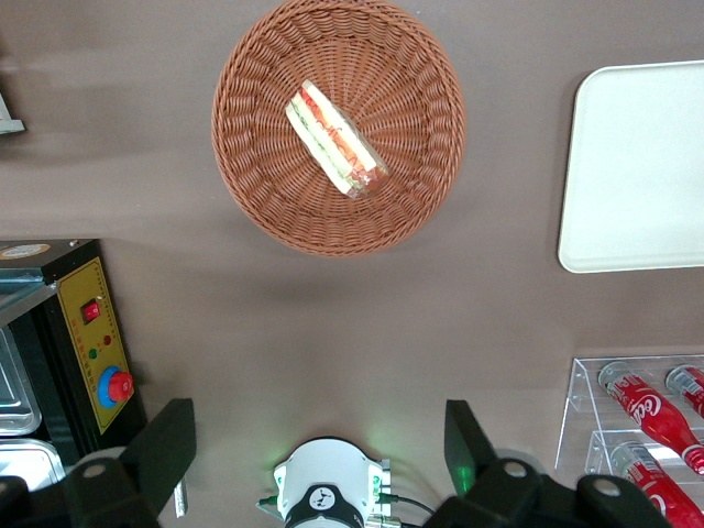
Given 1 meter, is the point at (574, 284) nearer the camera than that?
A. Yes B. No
A
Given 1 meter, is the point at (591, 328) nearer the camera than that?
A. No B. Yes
B
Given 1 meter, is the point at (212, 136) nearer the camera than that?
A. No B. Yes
B
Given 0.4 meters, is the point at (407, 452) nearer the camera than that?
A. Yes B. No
B
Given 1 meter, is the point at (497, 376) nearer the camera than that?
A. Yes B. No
A
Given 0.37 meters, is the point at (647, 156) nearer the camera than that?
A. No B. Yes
A
